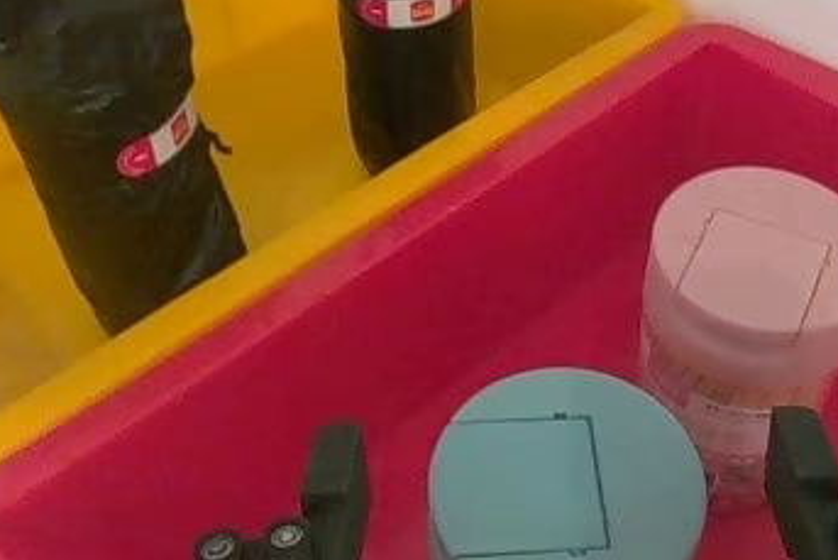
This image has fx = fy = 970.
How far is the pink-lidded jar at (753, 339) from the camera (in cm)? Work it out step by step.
Physical size: about 4.4 cm
Edges: (645, 302), (837, 369)
Apparent size = sqrt((837 - 645)^2 + (369 - 302)^2) = 203 px
Depth = focal length * physical size / apparent size = 970 * 4.4 / 203 = 21.0 cm
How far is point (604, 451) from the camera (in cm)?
17.2
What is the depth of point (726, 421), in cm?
21.9
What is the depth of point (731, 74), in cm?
28.4
